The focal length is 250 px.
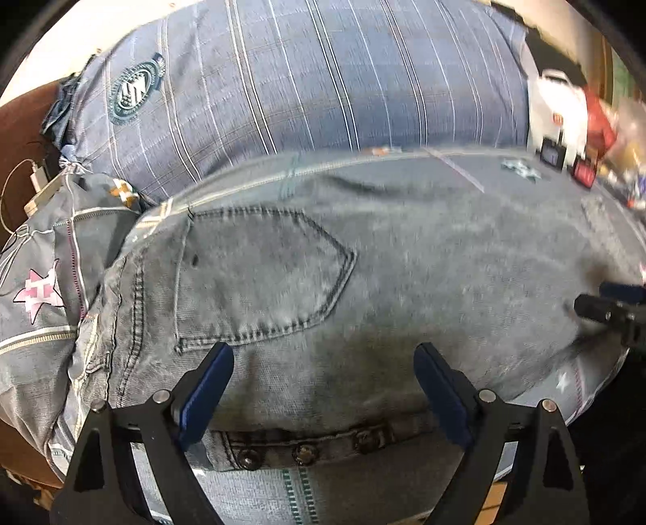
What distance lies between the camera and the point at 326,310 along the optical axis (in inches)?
6.01

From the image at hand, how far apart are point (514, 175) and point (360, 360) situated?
352mm

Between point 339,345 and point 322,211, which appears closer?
point 339,345

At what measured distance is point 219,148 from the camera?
1.234 ft

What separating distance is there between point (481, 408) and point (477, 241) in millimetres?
156

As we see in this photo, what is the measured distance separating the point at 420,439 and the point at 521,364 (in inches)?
3.08

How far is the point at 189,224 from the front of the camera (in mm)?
173

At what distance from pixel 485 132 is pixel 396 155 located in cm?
30.3

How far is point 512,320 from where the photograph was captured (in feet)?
0.427

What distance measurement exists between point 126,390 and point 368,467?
0.153 m

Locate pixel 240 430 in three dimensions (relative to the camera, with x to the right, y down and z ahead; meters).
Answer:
(-0.043, 0.081, 0.107)

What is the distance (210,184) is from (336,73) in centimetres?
29.9

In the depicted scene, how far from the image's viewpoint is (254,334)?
14.2 centimetres

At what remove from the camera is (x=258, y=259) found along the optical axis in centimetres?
17.0

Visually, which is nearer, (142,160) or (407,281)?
(407,281)

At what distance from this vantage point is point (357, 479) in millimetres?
96

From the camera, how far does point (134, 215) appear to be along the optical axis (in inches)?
14.42

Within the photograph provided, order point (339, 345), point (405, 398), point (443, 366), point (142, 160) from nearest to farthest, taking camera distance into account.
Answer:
point (443, 366) → point (405, 398) → point (339, 345) → point (142, 160)

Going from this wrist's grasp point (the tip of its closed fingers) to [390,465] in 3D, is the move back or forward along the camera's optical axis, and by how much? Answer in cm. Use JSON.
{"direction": "back", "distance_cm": 3.4}

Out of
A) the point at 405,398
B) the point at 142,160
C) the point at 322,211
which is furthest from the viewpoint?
the point at 142,160

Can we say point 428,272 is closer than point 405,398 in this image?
No

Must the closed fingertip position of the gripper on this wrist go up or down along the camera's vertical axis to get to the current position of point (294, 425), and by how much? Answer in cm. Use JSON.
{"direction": "down", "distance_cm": 4.1}

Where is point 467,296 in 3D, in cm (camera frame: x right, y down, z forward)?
(9.8, 1.4, 14.7)

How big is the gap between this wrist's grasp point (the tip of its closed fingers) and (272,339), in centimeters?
3.1

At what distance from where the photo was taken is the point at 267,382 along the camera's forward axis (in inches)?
4.95

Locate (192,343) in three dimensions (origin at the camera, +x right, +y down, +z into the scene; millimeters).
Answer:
(-80, 42, 135)

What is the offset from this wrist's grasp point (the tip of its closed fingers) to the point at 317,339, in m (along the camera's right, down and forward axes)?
(-0.002, 0.002, 0.011)
